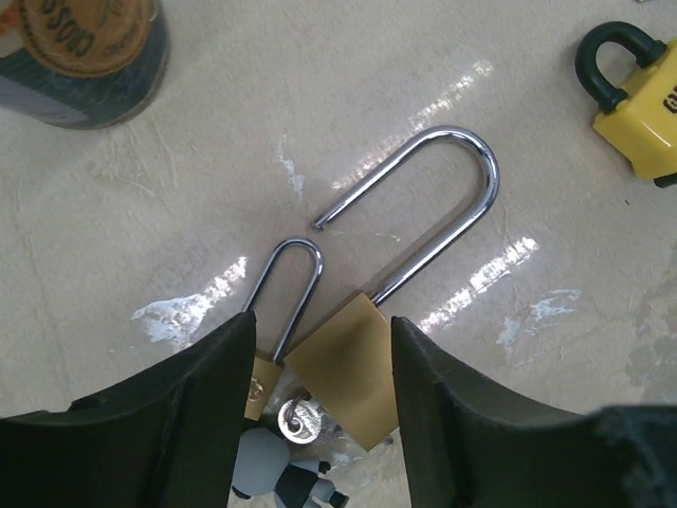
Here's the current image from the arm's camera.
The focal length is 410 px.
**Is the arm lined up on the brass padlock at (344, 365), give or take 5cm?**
yes

